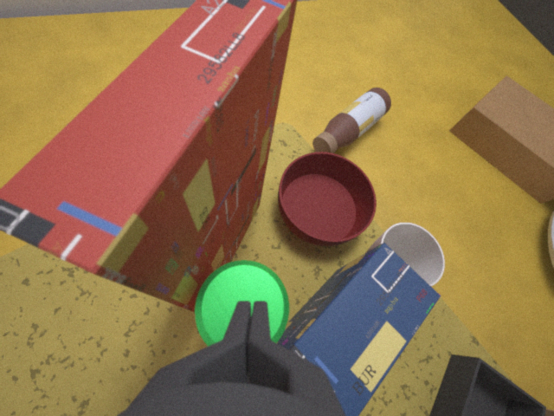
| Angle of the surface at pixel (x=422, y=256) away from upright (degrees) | 7 |
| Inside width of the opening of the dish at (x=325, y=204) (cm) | 11 |
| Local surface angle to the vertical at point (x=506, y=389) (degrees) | 0 |
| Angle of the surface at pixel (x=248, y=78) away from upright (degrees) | 0 |
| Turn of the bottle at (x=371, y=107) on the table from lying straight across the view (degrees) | 45 |
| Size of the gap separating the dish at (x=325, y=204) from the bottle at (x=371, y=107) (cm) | 1 |
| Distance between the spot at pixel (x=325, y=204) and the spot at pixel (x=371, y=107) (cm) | 15 |
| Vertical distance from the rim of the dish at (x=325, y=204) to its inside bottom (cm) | 4 |
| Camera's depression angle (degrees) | 65 |
